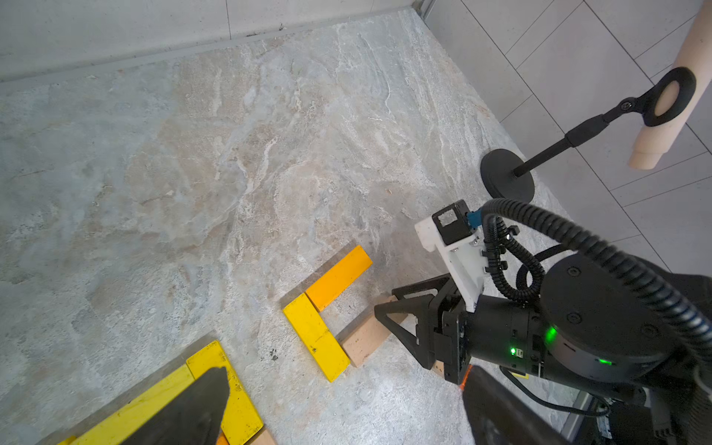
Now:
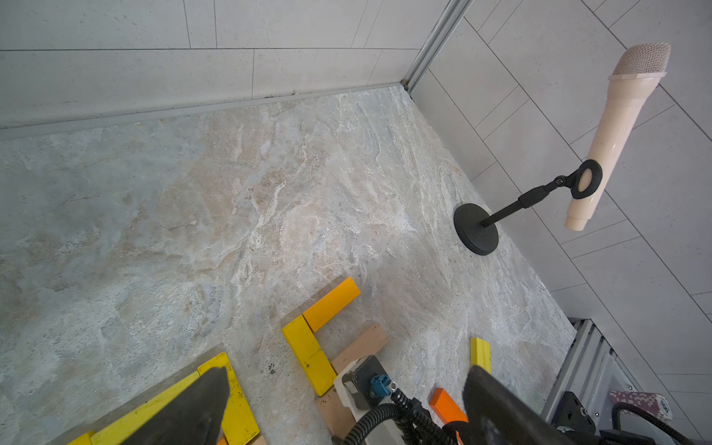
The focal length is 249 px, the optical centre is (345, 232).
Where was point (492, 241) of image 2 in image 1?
[527, 192]
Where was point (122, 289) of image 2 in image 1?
[92, 276]
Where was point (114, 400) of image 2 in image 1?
[96, 400]
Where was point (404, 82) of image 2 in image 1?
[416, 5]
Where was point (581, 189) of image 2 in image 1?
[659, 113]
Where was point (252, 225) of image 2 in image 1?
[240, 192]
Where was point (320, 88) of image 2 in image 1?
[312, 20]
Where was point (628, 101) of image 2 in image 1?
out of view
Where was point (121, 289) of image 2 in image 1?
[91, 276]
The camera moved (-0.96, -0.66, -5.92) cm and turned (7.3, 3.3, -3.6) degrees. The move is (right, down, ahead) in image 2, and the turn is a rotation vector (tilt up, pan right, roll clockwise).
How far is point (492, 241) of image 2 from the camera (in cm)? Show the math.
Match in image 1: (527, 192)
Lens distortion: small
Without the rotation = (527, 192) rotated by (-7.3, -3.3, 3.6) degrees = (505, 235)
Disparity in x = 505 - 492 = 13 px
Pixels from centre = 505 - 345 = 160 px
Depth = (focal length * move right - pixels from centre * move ahead) / disparity = (249 * (-0.96) - 160 * (-5.92)) / 13 = (-239.04 - (-947.2)) / 13 = 708.16 / 13 = 54.5 cm
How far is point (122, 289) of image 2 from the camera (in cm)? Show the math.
Match in image 1: (92, 276)
Lens distortion: small
Without the rotation = (92, 276) rotated by (-7.3, -3.3, 3.6) degrees = (49, 295)
Disparity in x = 49 - 122 = -73 px
Pixels from centre = 49 - 345 = -296 px
Depth = (focal length * move right - pixels from centre * move ahead) / disparity = (249 * (-0.96) - (-296) * (-5.92)) / (-73) = (-239.04 - 1752.32) / (-73) = -1991.36 / (-73) = 27.3 cm
